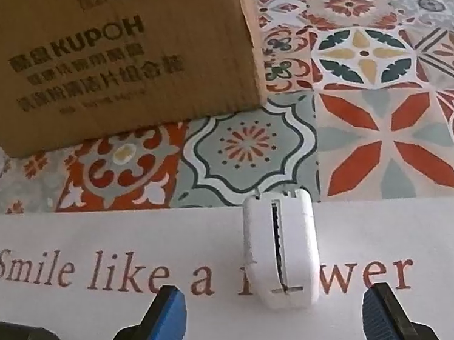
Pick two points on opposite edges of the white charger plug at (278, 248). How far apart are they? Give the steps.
Physical size ≈ 3.0 cm
Edges: (243, 250), (318, 247)
Size in the image = √((318 − 243)² + (250 − 247)²) = 75 px
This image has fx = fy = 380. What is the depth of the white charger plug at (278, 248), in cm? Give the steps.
Distance from the camera = focal length × physical size ÷ size in the image = 380 × 3.0 ÷ 75 = 15.2 cm
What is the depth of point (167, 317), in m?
0.101
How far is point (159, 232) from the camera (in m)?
0.214
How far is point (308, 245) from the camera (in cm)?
14.9
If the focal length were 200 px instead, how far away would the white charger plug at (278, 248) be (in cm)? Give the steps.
Distance from the camera = focal length × physical size ÷ size in the image = 200 × 3.0 ÷ 75 = 8.0 cm
